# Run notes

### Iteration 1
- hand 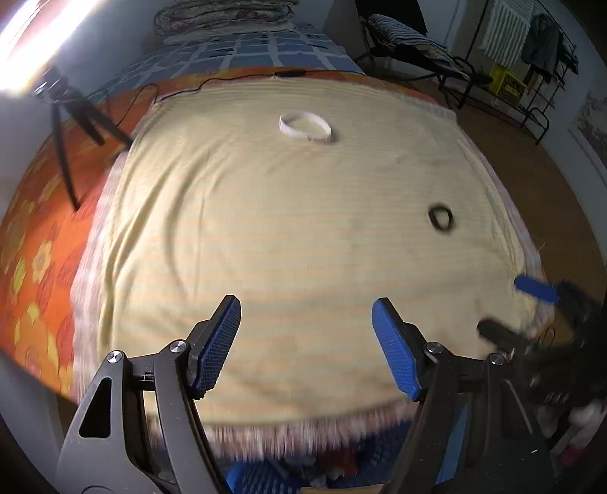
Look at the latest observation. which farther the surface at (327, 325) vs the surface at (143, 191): The surface at (143, 191)

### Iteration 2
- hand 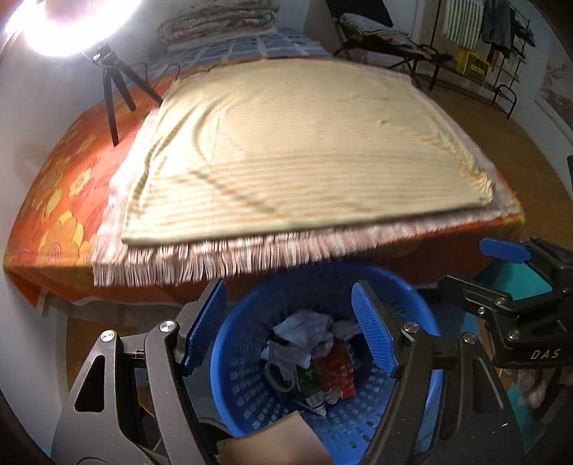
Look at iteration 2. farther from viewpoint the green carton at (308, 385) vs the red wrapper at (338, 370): The red wrapper
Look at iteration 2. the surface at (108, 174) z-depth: 10.3 inches
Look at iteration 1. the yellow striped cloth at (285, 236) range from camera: 8.2 inches
